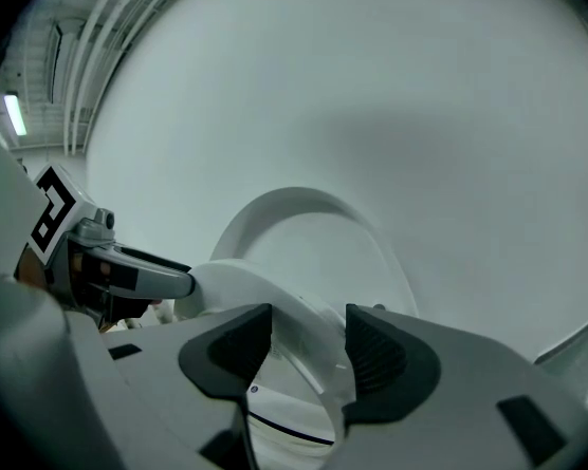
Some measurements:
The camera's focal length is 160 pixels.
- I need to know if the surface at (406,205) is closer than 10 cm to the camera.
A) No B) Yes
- A
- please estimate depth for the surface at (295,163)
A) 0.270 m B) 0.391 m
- A
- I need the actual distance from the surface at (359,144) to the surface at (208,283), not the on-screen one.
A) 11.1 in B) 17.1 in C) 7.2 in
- A
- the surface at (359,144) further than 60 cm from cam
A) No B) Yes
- A
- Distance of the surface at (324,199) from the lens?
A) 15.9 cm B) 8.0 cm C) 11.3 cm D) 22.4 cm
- D
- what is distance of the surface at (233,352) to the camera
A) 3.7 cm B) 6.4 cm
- B
